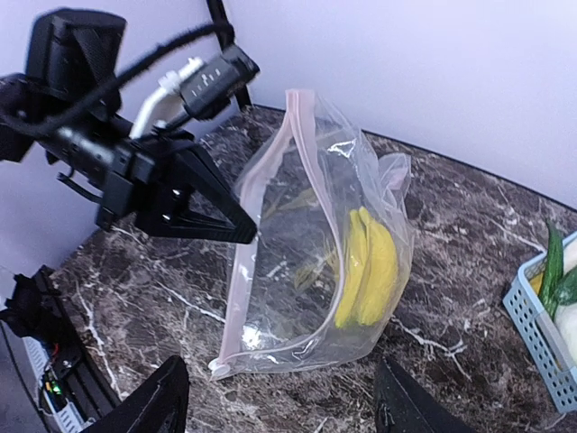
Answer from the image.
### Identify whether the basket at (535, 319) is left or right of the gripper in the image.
Right

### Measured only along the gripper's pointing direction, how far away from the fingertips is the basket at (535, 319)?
Roughly 131 mm

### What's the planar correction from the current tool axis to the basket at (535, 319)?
Right 312 mm, down 144 mm

